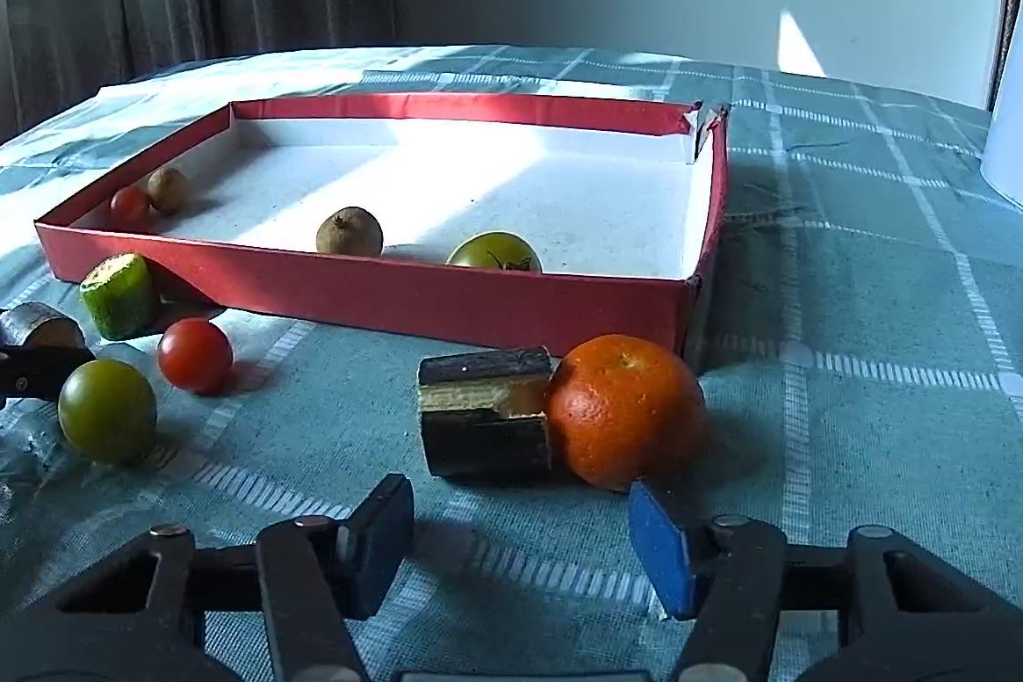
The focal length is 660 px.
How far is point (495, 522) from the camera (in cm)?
16.6
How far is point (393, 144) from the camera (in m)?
0.402
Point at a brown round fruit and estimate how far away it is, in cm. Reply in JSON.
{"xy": [349, 231], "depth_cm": 25.6}
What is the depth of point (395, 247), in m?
0.296
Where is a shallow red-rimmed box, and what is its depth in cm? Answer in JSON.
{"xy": [613, 188], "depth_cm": 33.8}
